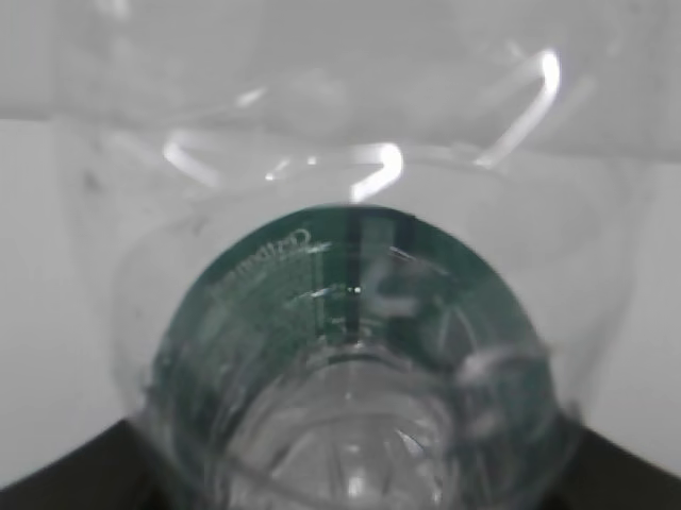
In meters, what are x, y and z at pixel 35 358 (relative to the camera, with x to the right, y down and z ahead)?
(-0.110, 0.044, 0.188)

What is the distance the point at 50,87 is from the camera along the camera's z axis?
14.70 inches

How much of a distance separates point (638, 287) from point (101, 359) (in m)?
0.215

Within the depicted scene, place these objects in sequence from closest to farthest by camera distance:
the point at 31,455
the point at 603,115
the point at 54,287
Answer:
the point at 31,455 < the point at 54,287 < the point at 603,115

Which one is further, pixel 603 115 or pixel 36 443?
pixel 603 115

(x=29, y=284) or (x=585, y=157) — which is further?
(x=585, y=157)

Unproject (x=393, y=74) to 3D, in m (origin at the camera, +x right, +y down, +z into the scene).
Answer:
(0.032, -0.104, 0.336)

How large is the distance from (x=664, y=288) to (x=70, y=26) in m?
0.372

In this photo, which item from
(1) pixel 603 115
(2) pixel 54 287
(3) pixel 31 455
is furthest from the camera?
(1) pixel 603 115

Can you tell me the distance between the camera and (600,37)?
31.1 cm

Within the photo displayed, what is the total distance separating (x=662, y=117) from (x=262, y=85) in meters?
0.256

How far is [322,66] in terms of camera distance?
33.9cm

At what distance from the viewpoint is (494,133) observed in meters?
0.348

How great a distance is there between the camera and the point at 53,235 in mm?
254

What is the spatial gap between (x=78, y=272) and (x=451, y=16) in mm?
248

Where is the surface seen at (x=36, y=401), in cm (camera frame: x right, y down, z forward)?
(-10.0, 5.4, 17.2)

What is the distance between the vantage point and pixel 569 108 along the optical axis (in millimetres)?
335

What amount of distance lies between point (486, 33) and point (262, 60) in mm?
142

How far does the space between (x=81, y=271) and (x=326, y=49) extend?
19.8cm

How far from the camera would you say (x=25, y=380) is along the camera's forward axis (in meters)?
0.179

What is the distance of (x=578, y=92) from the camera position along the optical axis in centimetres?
33.0

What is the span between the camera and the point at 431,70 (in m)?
0.332
